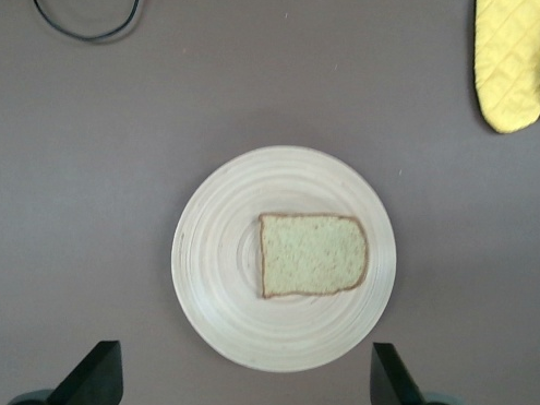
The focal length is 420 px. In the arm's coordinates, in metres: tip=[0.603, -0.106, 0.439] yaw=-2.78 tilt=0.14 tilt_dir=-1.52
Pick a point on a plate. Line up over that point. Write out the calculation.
Plate: at (215, 269)
Spot straight below the gripper: (254, 265)
Gap right in the image ≈ -0.054 m
Gap up in the image ≈ -0.003 m
Image right, in the arm's axes = (cos(yaw), sin(yaw)) = (cos(-2.78), sin(-2.78)) = (-0.935, -0.354)
Image up, in the arm's axes = (-sin(yaw), cos(yaw)) = (0.354, -0.935)
Move = gap right × image right + gap up × image up = -0.054 × (-0.935, -0.354) + (-0.003) × (0.354, -0.935) = (0.049, 0.022) m
Target = tip + move = (0.603, -0.106) + (0.049, 0.022) = (0.652, -0.084) m
Length of the move = √(0.049² + 0.022²) = 0.054 m
Lined up to begin with (within 0.02 m)? 0.054 ≥ 0.02, so no
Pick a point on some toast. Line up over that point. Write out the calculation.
Toast: at (312, 255)
Spot straight below the gripper: (254, 265)
Gap right in the image ≈ 0.081 m
Gap up in the image ≈ 0.012 m
Image right, in the arm's axes = (cos(yaw), sin(yaw)) = (cos(-2.78), sin(-2.78)) = (-0.935, -0.354)
Image up, in the arm's axes = (-sin(yaw), cos(yaw)) = (0.354, -0.935)
Move = gap right × image right + gap up × image up = 0.081 × (-0.935, -0.354) + 0.012 × (0.354, -0.935) = (-0.071, -0.040) m
Target = tip + move = (0.603, -0.106) + (-0.071, -0.040) = (0.532, -0.146) m
Length of the move = √((-0.071)² + (-0.040)²) = 0.081 m
Lined up to begin with (within 0.02 m)? 0.081 ≥ 0.02, so no
